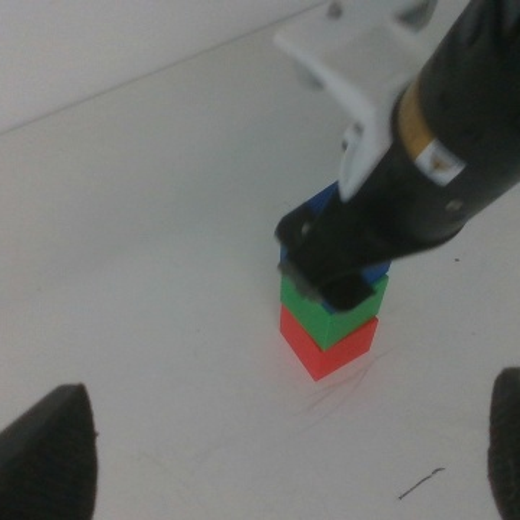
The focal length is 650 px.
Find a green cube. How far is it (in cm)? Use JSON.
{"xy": [327, 324], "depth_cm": 41.4}
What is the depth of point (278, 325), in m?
0.52
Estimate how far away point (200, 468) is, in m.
0.46
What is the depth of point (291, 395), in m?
0.49
